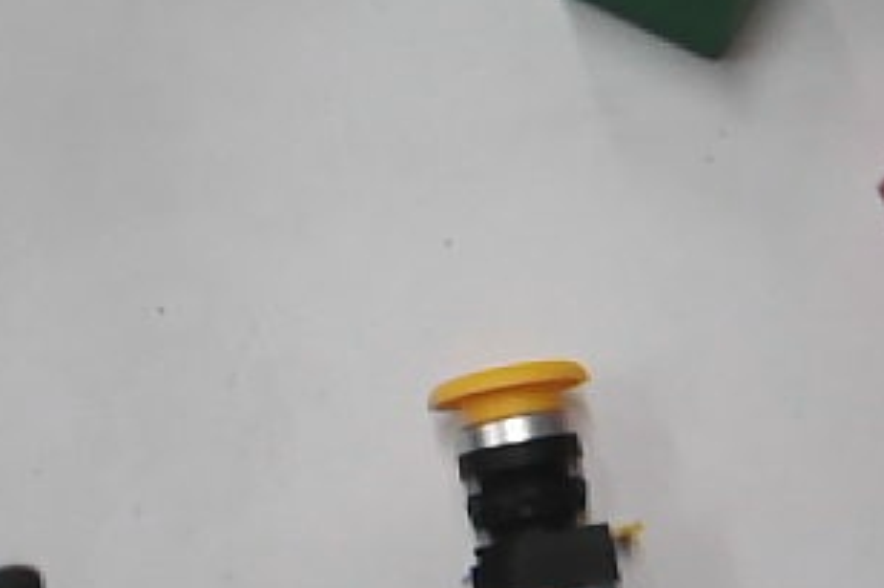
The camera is 0.336 meters above the table.
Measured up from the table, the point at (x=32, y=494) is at 0.000 meters.
